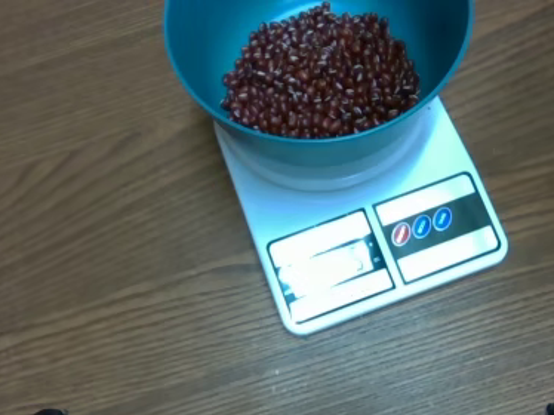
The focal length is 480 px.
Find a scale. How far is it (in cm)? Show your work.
Pixel: (374, 228)
Edge pixels: (251, 233), (468, 154)
Span in pixels = sqrt((468 - 251)**2 + (233 - 154)**2) = 231 px
Real span ~ 15.2 cm
Depth = focal length * real span / span in pixels = 480 * 15.2 / 231 = 31.6 cm
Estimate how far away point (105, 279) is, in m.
0.331
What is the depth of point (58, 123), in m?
0.369
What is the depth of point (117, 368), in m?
0.313
